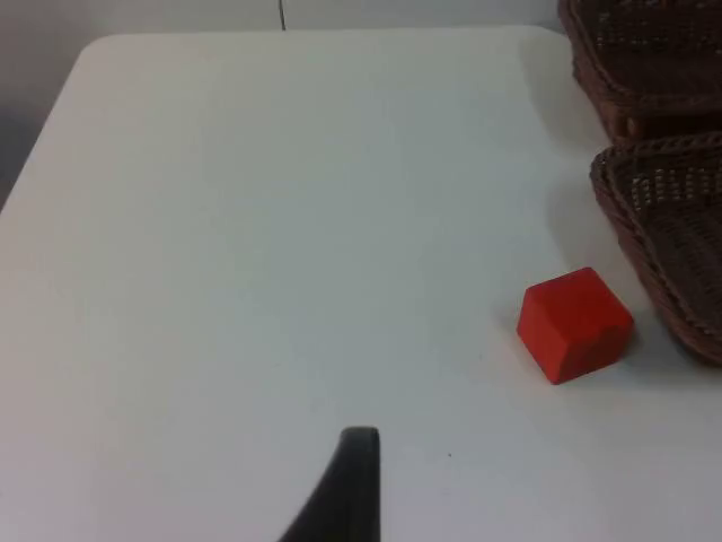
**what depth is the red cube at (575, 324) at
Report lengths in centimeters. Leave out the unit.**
42.8

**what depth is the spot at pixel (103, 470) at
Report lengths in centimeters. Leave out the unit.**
42.8

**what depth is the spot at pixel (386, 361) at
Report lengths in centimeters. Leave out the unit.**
47.3

